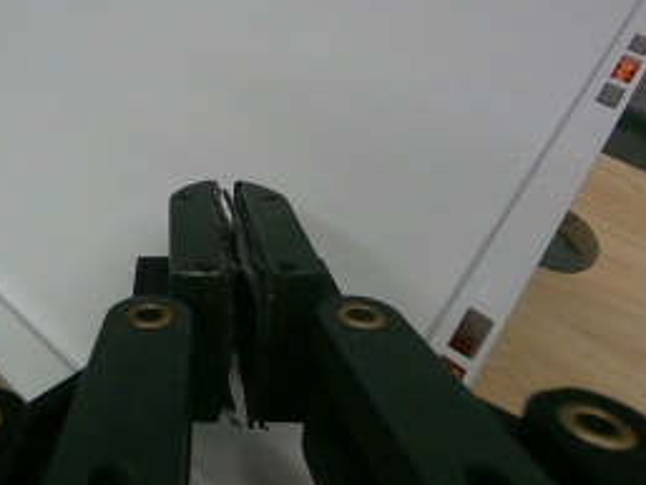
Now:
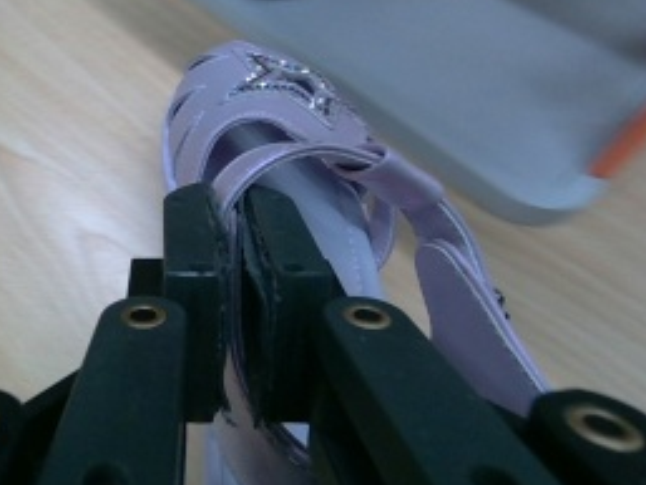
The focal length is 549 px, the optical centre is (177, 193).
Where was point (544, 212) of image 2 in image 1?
out of view
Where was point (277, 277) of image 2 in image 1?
on the gripper
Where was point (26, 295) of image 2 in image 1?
out of view
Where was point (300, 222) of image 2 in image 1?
on the gripper
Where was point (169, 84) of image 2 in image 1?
out of view
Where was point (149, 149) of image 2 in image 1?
out of view
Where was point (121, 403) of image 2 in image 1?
on the gripper
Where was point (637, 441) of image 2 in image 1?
on the gripper
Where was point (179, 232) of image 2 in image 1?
on the gripper
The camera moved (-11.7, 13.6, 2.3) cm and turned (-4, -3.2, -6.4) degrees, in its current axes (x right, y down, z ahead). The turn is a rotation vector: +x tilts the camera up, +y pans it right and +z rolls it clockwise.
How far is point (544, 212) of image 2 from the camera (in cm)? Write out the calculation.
Same point in image 1: out of view, so can't triangulate
Depth ≈ 19.2 cm
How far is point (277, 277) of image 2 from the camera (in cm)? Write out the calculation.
Same point in image 1: it moves with the camera, so can't triangulate
Depth ≈ 7.6 cm
